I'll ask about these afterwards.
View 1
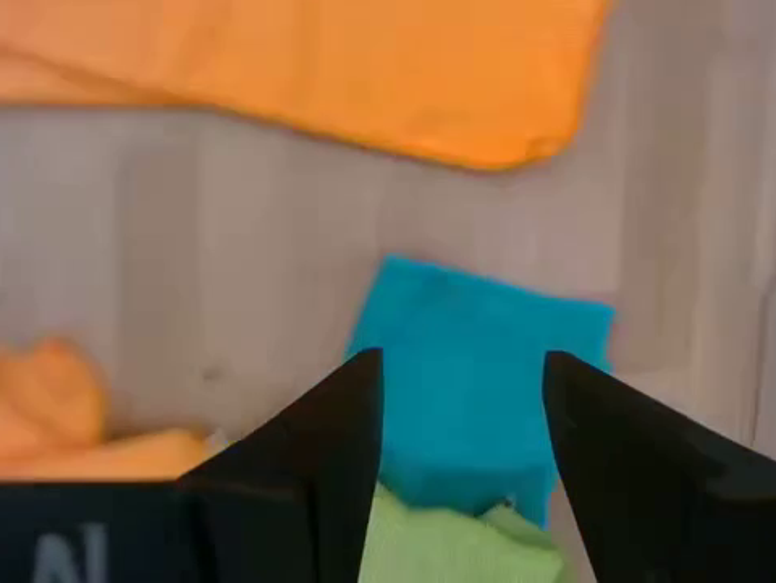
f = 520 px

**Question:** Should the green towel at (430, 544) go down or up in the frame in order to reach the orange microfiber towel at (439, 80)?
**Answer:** up

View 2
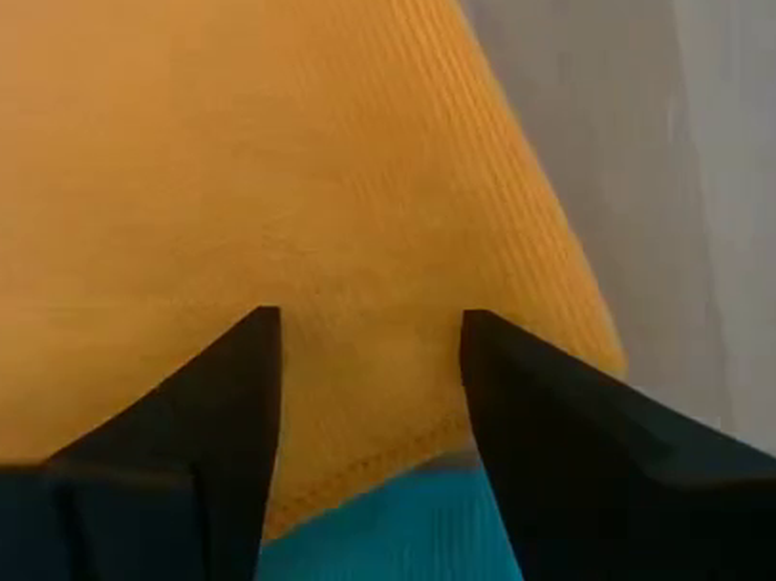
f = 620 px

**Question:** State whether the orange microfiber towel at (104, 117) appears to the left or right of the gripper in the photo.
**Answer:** left

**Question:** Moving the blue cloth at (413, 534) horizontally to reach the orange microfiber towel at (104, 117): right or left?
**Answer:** left

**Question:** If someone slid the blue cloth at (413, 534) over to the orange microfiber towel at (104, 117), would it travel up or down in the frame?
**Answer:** up

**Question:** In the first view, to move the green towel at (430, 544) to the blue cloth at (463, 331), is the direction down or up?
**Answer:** up

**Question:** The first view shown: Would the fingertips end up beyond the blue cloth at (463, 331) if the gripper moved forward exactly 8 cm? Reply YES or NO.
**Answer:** NO

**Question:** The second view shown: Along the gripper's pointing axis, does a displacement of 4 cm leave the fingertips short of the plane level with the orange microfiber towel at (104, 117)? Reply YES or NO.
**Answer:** NO

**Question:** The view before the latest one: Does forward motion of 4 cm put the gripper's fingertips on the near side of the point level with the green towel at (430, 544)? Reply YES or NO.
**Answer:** YES

